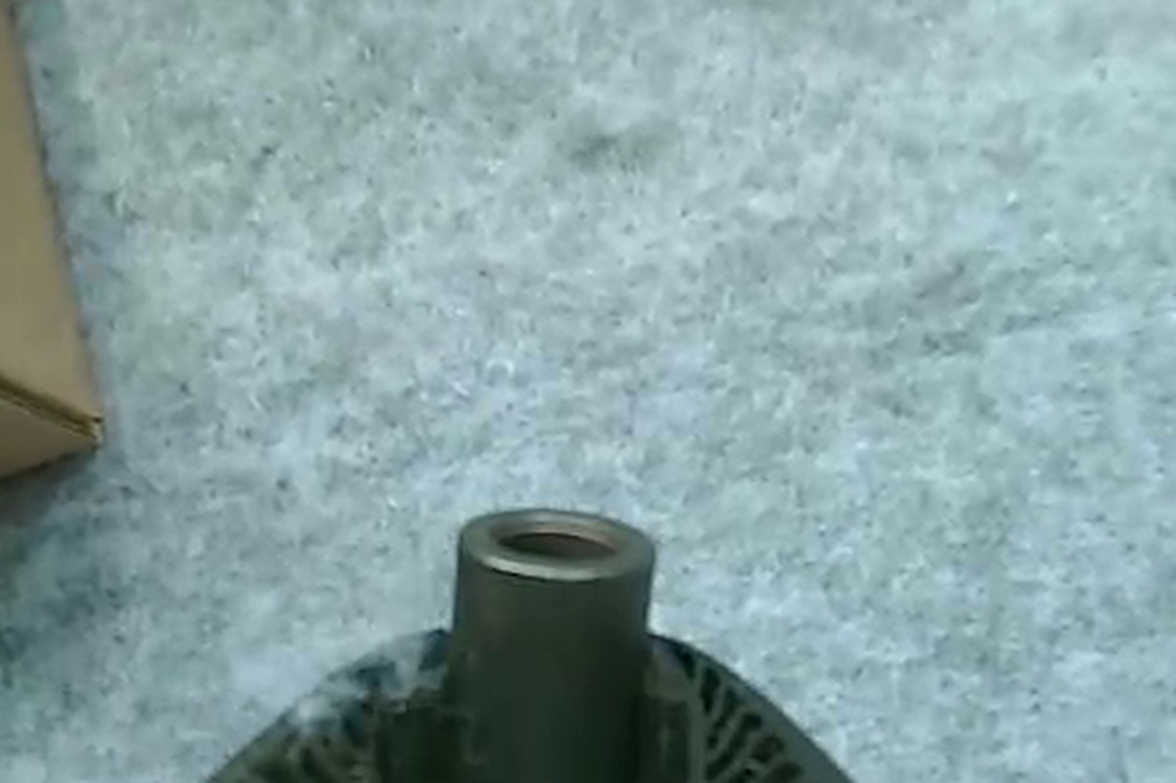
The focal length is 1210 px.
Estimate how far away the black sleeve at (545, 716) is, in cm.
11.7
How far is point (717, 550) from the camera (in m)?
0.165
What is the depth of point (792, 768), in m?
0.105
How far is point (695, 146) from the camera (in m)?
0.180
